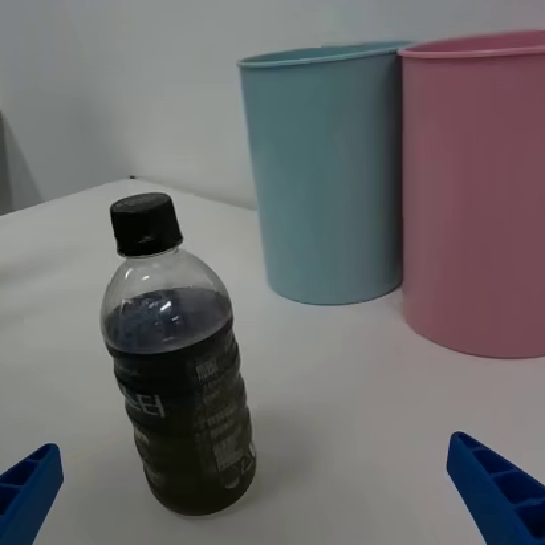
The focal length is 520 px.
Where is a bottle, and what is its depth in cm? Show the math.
Pixel: (178, 358)
Endpoints: (114, 369), (235, 338)
Size in the image = √((235 − 114)² + (369 − 338)²) = 125 px
Real size ≈ 6.4 cm
Distance from the camera = focal length × real size ÷ size in the image = 520 × 6.4 ÷ 125 = 26.6 cm
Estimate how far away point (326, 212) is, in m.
0.464
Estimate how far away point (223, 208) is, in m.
0.810
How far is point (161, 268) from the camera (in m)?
0.250
